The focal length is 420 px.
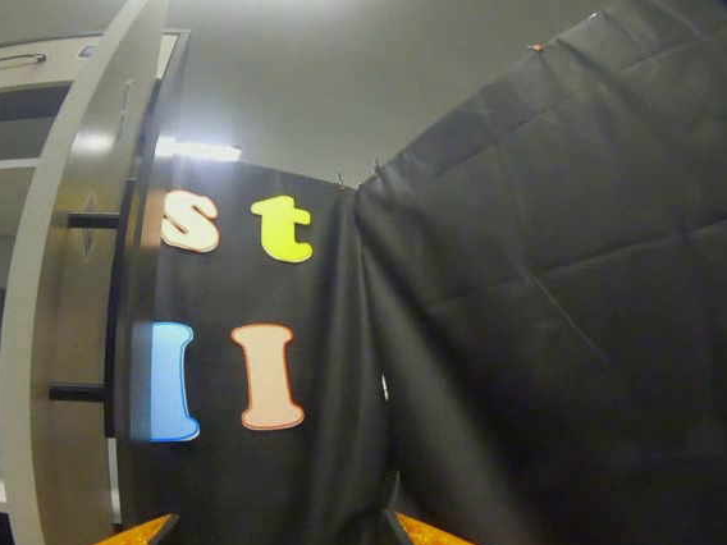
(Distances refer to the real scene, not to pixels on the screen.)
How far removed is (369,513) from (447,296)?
0.725 m

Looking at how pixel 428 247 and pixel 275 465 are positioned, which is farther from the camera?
pixel 428 247

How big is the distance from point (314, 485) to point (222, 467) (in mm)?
263

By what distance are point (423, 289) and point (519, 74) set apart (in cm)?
70.4

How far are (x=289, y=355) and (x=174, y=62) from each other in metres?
0.840

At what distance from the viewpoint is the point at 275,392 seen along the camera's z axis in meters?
0.974

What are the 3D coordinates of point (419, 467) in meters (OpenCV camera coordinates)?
(0.166, 0.564, 0.951)

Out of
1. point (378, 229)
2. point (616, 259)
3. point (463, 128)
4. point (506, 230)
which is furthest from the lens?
point (378, 229)

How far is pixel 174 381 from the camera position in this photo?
29.41 inches

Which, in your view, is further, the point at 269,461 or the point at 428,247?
the point at 428,247

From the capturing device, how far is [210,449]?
0.827m

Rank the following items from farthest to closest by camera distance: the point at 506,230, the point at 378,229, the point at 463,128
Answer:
the point at 378,229
the point at 463,128
the point at 506,230

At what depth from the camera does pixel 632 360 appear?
0.571 m

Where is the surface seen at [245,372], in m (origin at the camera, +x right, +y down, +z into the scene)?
(-0.291, 0.280, 0.950)

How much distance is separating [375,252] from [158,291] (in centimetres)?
67.8

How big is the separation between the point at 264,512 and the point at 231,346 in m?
0.502

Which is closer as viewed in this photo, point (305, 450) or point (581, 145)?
point (581, 145)

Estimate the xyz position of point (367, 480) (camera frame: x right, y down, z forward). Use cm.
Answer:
(3.4, 64.3, 99.6)

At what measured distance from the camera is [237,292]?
1.033 metres

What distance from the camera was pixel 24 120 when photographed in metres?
0.473

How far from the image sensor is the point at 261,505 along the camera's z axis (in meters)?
0.845

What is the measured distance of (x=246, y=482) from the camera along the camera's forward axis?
0.846m

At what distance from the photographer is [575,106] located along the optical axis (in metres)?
0.719
